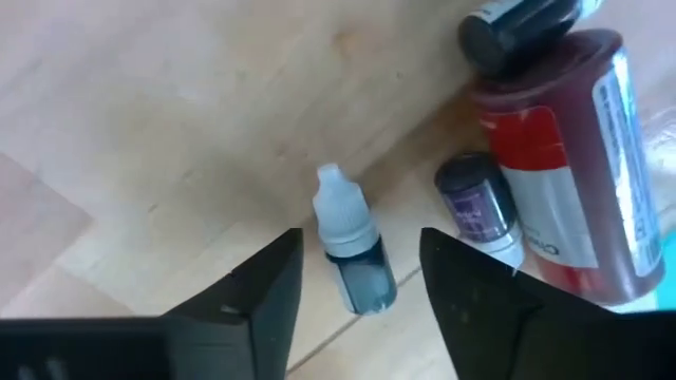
- the white cap at (349, 231) or the dark small bottle at (510, 31) closer to end-of-arm tool: The white cap.
